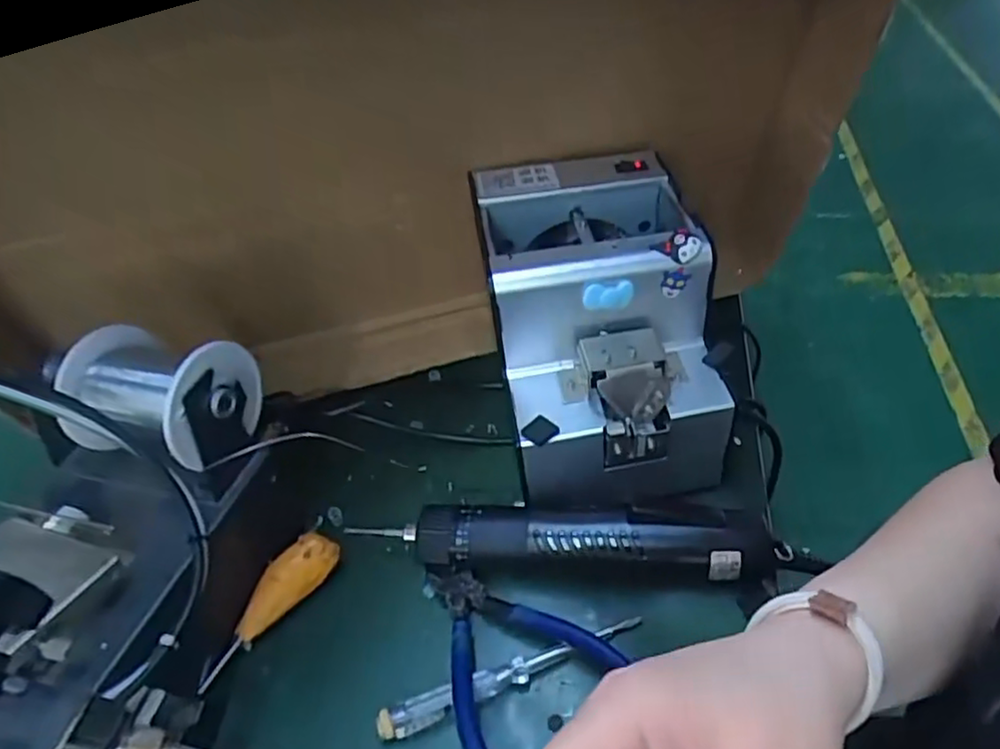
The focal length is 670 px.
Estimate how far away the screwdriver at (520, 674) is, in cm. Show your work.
Opposite edges: (377, 730), (642, 623)
Physical span across the line of sight: about 14.7 cm
Span in the image = sqrt((642 - 377)^2 + (730 - 623)^2) = 286 px
Distance from the camera = focal length * physical span / span in the image = 670 * 14.7 / 286 = 34.4 cm
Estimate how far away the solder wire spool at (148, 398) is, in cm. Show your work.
Opposite edges: (53, 380), (261, 413)
Physical span across the line of sight: about 10.9 cm
Span in the image = sqrt((261 - 53)^2 + (413 - 380)^2) = 211 px
Distance from the camera = focal length * physical span / span in the image = 670 * 10.9 / 211 = 34.6 cm
